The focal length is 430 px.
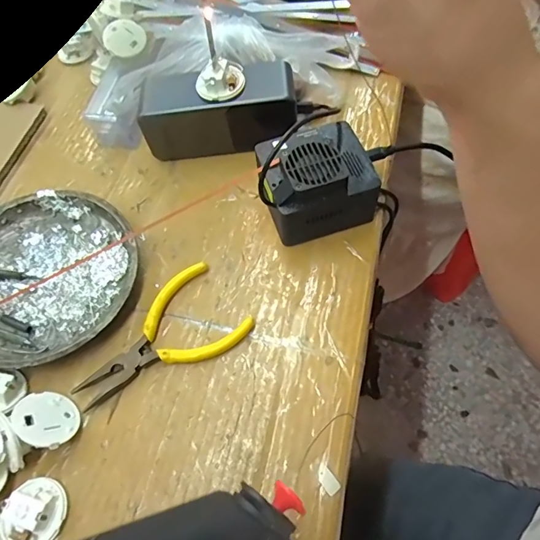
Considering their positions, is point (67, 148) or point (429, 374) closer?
point (67, 148)

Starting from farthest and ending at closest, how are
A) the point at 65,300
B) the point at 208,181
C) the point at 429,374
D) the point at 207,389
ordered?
the point at 429,374 → the point at 208,181 → the point at 65,300 → the point at 207,389

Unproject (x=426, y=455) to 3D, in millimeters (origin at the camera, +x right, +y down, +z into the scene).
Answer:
(340, 403, 938)

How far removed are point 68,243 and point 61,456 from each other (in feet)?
0.533

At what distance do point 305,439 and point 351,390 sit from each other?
43mm

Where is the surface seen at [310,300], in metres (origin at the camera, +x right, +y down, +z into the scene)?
(0.030, 0.022, 0.312)

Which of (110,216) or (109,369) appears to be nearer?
(109,369)

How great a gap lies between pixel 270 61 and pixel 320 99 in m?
0.054

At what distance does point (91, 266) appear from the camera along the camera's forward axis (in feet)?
1.106

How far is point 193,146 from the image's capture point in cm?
37.4

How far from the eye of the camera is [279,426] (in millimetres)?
274

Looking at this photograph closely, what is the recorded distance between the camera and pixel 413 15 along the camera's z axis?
0.561ft

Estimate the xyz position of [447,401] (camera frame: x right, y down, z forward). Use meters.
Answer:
(0.411, 0.304, 0.999)

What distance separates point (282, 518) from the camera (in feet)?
0.467

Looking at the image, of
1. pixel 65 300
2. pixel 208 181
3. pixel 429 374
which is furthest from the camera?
pixel 429 374

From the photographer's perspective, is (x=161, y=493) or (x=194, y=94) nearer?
(x=161, y=493)

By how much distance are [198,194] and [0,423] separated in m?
0.215

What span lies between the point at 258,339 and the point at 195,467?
9.0 centimetres

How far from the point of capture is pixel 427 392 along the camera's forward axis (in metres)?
1.012

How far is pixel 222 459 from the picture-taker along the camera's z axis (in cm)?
26.5

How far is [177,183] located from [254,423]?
21.3 cm

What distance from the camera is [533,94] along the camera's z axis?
0.196 meters

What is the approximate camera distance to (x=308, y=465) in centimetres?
26.0
